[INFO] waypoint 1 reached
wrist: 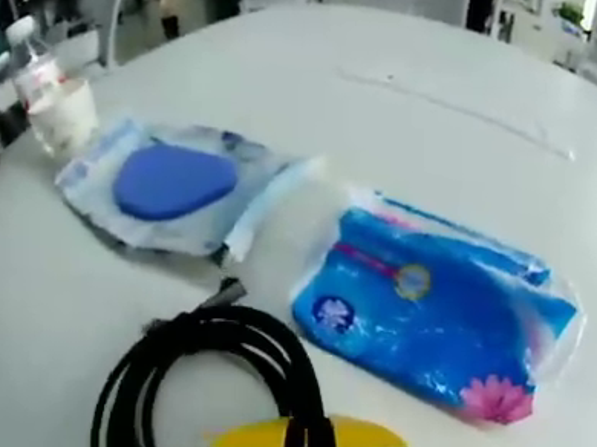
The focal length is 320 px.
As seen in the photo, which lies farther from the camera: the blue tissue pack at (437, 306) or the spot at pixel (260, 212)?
spot at pixel (260, 212)
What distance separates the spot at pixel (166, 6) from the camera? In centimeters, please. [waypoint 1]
331.4
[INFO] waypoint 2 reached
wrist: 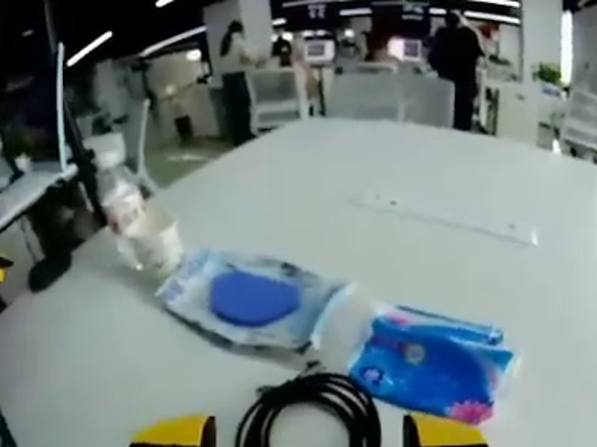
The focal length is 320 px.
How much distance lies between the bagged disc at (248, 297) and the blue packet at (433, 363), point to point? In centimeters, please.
20.4
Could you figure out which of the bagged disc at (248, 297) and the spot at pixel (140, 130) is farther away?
spot at pixel (140, 130)
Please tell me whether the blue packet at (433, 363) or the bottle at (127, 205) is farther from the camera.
bottle
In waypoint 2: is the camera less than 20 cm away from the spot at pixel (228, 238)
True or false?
false
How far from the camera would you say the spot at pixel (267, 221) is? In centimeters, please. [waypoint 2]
51.4
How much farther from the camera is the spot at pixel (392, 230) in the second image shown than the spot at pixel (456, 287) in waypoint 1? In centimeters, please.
31.0
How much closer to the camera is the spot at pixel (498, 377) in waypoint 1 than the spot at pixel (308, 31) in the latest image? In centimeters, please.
299.3
